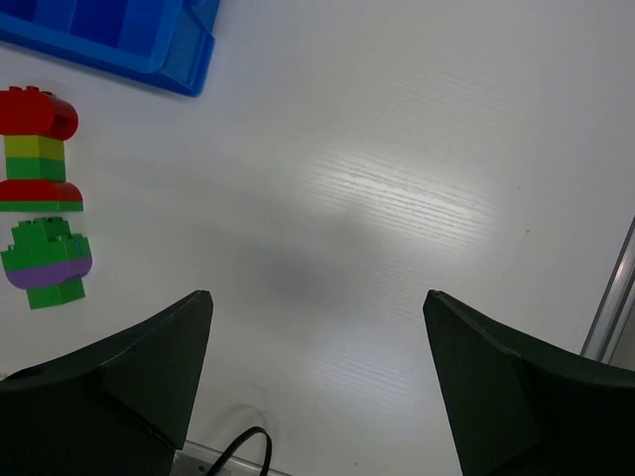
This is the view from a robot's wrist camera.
**Question:** Sliding the green brick at [21, 169] straight sideways out of the frame, which way is the longer trip, right or left?
1. left
2. right
**Answer:** 2

**Question:** Suppose the green lego at [69, 292] and a cup placed at the exact middle of the image trade positions. Which way does the cup travel, right or left?
1. left
2. right
**Answer:** 1

